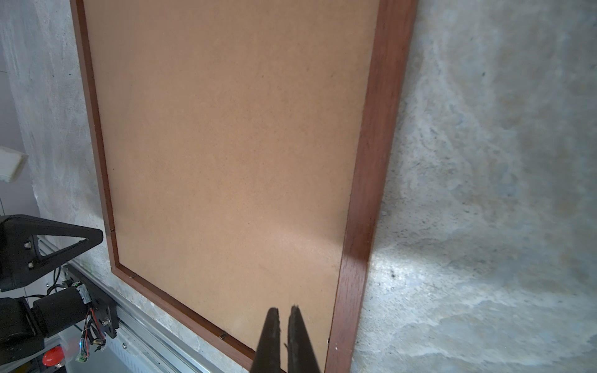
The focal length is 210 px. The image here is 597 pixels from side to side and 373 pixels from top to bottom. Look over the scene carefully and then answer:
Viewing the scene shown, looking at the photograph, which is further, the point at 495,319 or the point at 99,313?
the point at 99,313

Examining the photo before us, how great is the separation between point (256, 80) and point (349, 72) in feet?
0.215

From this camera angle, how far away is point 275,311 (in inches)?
3.90

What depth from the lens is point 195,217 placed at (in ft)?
0.681

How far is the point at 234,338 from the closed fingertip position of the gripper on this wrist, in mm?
148

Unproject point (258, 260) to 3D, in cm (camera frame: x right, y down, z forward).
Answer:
(-2.6, 4.8, 17.7)

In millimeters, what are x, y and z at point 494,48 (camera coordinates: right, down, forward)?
(90, -62, 91)

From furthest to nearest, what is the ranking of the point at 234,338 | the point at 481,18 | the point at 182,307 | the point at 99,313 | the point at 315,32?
the point at 99,313 → the point at 182,307 → the point at 234,338 → the point at 315,32 → the point at 481,18

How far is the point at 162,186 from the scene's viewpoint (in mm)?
226

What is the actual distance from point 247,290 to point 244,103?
0.148 m

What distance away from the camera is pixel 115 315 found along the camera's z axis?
1.184 feet

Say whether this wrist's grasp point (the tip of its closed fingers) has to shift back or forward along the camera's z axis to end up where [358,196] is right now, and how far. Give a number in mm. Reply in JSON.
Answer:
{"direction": "forward", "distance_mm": 26}

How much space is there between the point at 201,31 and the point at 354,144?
0.484ft

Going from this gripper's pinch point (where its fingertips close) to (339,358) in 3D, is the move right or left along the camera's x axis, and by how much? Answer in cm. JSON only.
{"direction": "right", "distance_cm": 3.6}

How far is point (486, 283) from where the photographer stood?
0.107 metres

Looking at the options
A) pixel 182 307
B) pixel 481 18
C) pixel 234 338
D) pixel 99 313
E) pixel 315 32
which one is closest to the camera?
pixel 481 18

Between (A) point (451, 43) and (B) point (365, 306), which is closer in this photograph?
(A) point (451, 43)

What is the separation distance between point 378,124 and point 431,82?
30 mm

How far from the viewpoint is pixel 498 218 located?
0.100 m

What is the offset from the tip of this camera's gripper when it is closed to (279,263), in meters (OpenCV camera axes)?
(-0.007, -0.003, 0.073)

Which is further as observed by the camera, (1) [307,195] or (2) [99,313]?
(2) [99,313]

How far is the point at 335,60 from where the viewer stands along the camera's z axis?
12.2 cm

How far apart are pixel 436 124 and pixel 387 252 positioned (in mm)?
71

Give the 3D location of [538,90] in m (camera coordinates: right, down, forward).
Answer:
(0.104, -0.043, 0.087)

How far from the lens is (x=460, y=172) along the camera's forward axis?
0.342 ft

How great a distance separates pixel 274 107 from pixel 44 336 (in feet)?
1.664

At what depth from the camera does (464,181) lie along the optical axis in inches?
4.09
